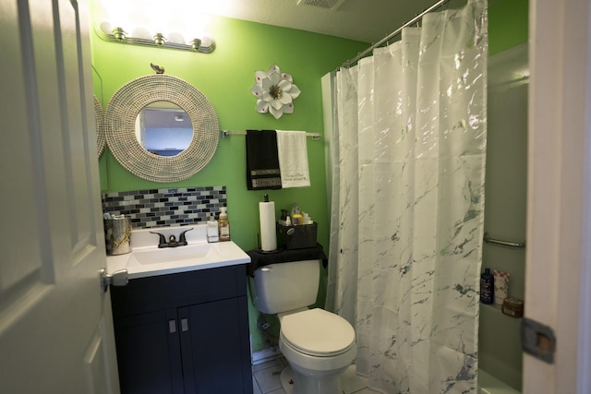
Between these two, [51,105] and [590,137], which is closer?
[590,137]

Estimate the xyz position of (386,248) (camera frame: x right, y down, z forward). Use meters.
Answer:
(0.54, 0.30, 1.58)

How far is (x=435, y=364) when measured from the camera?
129 centimetres

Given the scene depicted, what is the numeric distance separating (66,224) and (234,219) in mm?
1295

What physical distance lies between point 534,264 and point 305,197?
170cm

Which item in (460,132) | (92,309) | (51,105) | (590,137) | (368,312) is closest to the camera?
(590,137)

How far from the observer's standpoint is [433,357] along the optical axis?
4.25ft

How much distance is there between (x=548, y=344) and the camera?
41 centimetres

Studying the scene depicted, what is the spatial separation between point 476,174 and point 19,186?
1.39 m

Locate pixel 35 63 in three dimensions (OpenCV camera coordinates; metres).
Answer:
(-0.47, -0.24, 0.48)

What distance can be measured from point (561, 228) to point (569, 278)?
0.07 meters

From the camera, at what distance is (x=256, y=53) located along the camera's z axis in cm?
188

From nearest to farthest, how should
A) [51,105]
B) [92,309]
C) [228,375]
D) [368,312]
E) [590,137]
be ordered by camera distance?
[590,137], [51,105], [92,309], [228,375], [368,312]

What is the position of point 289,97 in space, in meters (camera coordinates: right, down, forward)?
(-0.04, -0.73, 1.95)

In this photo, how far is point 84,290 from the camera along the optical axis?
0.67 meters

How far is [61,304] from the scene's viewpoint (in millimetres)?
526

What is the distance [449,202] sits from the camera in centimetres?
124

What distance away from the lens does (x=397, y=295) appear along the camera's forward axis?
1540 mm

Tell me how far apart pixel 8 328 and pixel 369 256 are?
1578 mm

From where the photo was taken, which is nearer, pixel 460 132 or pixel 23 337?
pixel 23 337

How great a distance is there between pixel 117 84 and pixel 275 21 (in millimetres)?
1107

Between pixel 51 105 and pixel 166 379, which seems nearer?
pixel 51 105

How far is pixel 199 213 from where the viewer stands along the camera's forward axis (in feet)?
5.83
